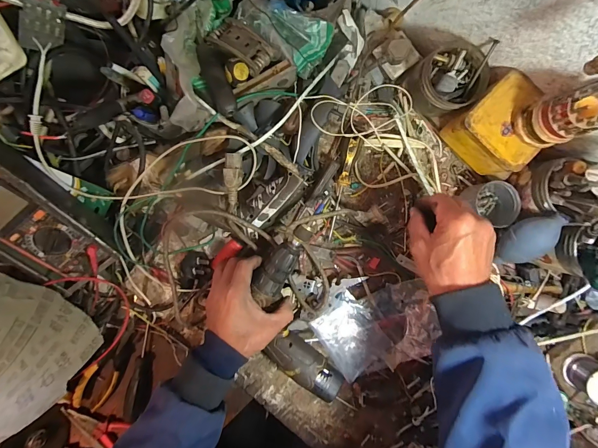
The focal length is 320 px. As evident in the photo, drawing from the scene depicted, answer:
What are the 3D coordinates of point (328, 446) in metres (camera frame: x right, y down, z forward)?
(0.046, 0.357, 0.529)

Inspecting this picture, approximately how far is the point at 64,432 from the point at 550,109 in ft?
2.643

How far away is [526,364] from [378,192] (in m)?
0.280

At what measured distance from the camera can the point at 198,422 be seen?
364 millimetres

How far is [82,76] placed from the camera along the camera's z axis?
16.85 inches

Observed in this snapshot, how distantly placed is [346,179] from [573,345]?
0.445 m

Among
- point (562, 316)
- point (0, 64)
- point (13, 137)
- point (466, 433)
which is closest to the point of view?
point (466, 433)

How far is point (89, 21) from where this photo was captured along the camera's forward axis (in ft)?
1.222

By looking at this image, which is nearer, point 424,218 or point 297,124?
point 424,218

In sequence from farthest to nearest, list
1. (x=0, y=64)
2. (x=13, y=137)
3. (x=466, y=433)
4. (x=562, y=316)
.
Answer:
(x=562, y=316) > (x=13, y=137) > (x=0, y=64) > (x=466, y=433)

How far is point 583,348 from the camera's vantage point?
1.723ft

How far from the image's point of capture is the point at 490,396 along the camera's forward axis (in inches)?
11.88

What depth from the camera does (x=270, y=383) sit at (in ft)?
1.685

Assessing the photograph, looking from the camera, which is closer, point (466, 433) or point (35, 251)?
point (466, 433)

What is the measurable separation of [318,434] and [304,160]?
437 mm

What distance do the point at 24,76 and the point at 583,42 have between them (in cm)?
62.4

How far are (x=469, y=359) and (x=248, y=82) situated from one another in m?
0.396

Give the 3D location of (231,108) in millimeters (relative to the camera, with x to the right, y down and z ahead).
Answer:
(-83, -142, 381)

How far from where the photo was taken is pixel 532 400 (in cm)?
29.7

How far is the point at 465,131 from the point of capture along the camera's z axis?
423 millimetres

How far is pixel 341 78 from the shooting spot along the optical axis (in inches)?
18.01

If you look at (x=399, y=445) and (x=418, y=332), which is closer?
(x=418, y=332)

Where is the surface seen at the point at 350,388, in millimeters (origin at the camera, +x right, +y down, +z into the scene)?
(81, 264, 527)
